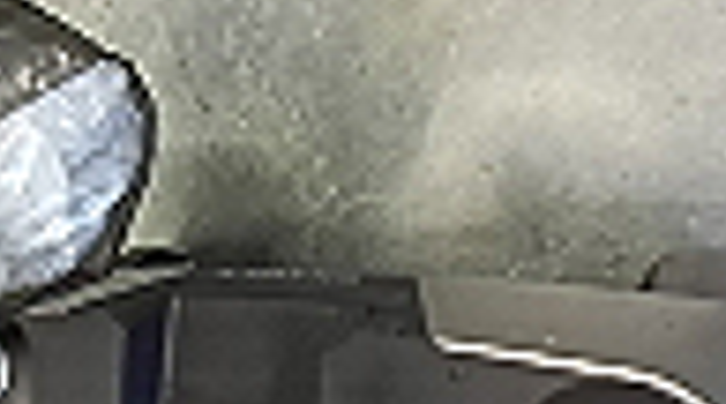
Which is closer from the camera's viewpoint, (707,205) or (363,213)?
(707,205)

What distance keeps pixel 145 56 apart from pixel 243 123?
181 mm

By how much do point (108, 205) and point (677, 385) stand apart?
0.402 m

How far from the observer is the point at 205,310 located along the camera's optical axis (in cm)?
54.1

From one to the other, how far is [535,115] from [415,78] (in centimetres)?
12.2

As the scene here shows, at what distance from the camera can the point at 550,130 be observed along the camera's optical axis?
0.601m

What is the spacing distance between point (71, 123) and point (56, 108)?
0.049ft

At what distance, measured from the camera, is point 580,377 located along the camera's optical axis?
332 mm

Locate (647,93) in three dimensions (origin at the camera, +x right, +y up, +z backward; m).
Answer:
(0.227, 0.087, -0.560)

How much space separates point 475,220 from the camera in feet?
2.100

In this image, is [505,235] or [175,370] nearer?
[175,370]

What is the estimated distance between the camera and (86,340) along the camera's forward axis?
0.547 meters

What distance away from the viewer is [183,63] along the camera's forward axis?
0.810m

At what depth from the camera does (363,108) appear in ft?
2.264

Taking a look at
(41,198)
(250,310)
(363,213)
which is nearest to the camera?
(41,198)

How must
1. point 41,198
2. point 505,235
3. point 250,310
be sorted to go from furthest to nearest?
point 505,235 > point 250,310 > point 41,198

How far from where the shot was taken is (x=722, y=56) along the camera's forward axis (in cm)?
53.3

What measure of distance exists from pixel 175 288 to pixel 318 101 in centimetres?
25.7

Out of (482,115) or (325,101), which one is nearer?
(482,115)

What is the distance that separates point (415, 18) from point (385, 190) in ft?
0.554

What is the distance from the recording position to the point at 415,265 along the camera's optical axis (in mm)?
675

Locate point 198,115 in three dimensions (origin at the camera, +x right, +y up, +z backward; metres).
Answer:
(-0.199, 0.104, -0.806)

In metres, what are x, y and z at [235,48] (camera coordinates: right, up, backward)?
(-0.145, 0.175, -0.767)
